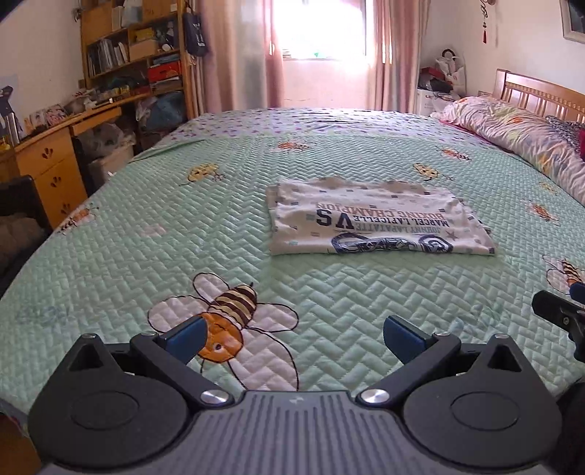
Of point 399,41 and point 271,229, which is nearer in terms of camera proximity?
point 271,229

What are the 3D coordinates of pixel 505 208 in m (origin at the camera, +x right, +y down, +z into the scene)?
(0.496, -0.108, 0.503)

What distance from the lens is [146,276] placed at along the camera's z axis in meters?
0.334

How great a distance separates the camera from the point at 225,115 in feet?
4.484

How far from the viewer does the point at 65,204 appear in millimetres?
995

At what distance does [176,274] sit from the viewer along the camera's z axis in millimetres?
340

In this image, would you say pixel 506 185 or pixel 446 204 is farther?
pixel 506 185

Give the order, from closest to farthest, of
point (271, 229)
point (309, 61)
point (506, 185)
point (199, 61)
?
point (271, 229)
point (506, 185)
point (199, 61)
point (309, 61)

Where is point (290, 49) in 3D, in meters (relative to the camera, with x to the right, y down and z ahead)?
(-0.050, -1.899, 2.036)

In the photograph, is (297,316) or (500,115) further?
(500,115)

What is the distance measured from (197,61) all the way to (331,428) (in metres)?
2.474

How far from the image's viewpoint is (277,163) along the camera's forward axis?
2.160 feet

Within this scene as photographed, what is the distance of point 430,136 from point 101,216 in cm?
127.1

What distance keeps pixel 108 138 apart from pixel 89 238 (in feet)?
5.934

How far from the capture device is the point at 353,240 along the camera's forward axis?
1.270 ft

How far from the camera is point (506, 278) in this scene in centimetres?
31.7

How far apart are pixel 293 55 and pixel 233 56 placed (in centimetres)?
58.4

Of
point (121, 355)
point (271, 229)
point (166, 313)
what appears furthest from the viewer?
point (271, 229)

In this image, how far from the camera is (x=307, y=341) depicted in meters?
0.258

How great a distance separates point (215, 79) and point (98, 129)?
1.049m

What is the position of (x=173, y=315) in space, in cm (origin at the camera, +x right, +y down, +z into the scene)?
(-13.7, 7.0, 28.1)

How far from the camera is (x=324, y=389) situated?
8.49 inches

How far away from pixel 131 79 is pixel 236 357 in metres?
2.395
